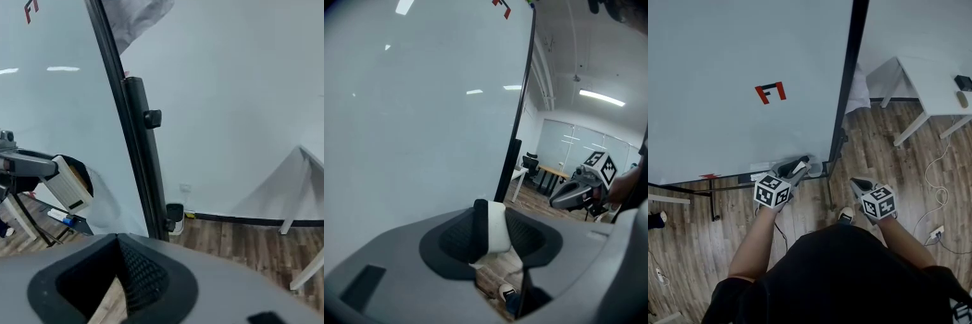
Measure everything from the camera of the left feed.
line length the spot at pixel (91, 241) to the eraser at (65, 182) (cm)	17.2
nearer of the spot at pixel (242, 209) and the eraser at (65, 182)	eraser at (65, 182)
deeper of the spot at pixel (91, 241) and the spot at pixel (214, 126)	spot at pixel (214, 126)
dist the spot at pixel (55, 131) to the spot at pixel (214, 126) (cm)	100.2
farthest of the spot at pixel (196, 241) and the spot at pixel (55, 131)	spot at pixel (196, 241)
